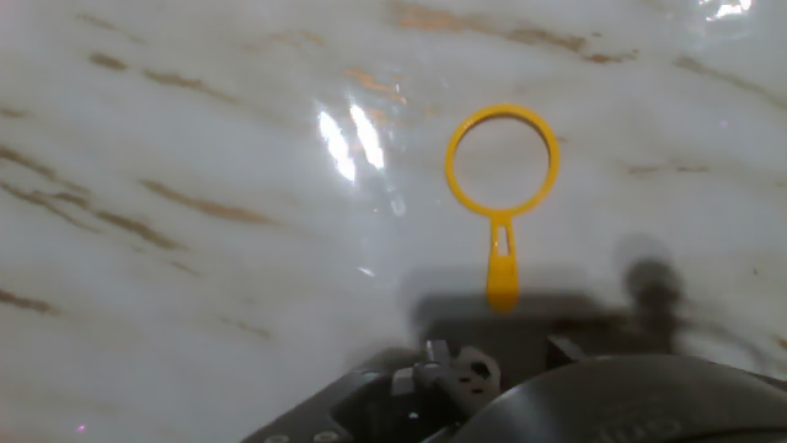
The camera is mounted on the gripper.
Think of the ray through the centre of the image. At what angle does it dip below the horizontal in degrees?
about 88°
